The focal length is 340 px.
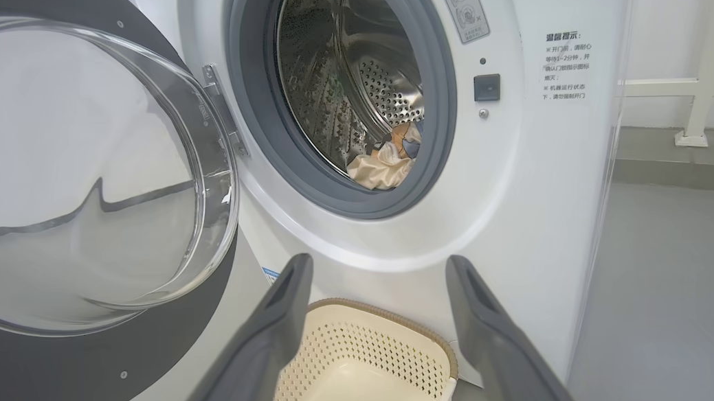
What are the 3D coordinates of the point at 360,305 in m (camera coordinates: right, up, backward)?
(0.003, -0.179, -0.559)

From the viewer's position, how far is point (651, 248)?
0.708 m

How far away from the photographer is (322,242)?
1.850 feet

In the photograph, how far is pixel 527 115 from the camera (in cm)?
27.8

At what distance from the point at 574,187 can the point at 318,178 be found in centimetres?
36.4

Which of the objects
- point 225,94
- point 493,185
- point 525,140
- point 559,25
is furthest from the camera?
point 225,94

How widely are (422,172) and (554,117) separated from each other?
5.83 inches

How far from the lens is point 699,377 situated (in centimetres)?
45.2

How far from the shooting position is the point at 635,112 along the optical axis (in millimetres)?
1046

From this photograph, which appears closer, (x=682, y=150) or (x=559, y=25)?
(x=559, y=25)

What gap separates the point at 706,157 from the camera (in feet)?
2.769

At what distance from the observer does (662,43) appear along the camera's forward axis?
940 mm

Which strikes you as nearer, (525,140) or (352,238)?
(525,140)

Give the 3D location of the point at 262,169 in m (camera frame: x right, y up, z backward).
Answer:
(-0.159, 0.051, -0.575)

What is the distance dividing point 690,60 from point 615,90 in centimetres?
104.5

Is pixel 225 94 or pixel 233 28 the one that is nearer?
pixel 233 28

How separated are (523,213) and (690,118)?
101.2 cm

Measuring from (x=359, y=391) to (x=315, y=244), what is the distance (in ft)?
0.908

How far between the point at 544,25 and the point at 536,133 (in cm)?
7.8

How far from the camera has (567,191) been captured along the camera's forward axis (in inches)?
11.22

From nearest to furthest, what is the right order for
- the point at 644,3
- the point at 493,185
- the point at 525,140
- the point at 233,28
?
1. the point at 525,140
2. the point at 493,185
3. the point at 233,28
4. the point at 644,3

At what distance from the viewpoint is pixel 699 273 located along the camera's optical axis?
0.620 meters

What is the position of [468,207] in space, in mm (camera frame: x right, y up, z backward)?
(121, -7, -371)
